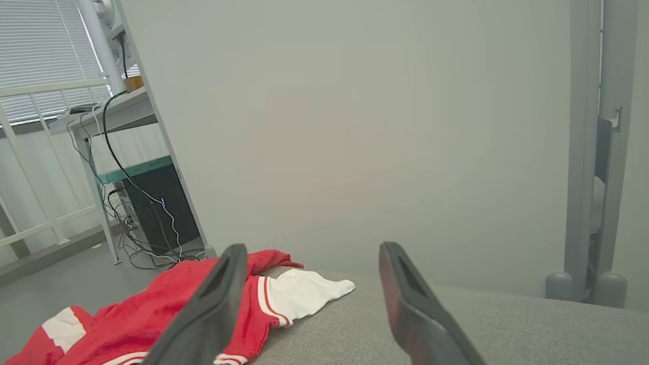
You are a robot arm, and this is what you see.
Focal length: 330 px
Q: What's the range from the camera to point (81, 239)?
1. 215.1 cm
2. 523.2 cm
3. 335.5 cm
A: 1.
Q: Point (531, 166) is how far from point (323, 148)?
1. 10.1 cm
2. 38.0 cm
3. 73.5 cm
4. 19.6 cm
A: 2.
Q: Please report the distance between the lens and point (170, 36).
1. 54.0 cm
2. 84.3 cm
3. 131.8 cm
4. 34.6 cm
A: 2.
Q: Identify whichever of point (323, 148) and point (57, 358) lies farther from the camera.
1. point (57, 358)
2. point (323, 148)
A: 2.
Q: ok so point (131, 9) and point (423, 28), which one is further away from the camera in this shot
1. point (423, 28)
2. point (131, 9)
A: 2.
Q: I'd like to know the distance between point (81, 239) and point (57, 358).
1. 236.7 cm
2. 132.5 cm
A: 1.
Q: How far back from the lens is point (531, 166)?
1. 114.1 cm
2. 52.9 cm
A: 2.
